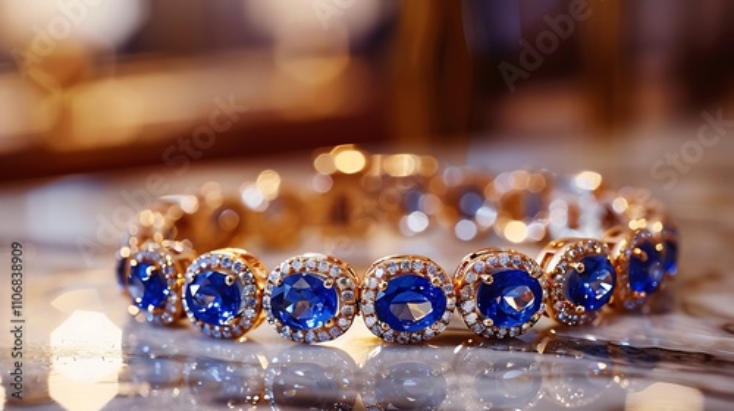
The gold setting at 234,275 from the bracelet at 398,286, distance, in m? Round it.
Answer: about 0.02 m
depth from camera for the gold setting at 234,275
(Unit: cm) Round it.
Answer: about 14 cm
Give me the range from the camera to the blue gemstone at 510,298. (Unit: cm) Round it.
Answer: about 14 cm
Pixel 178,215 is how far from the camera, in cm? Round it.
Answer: about 19 cm
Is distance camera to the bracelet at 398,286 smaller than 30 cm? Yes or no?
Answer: yes
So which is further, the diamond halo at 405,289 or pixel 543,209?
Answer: pixel 543,209
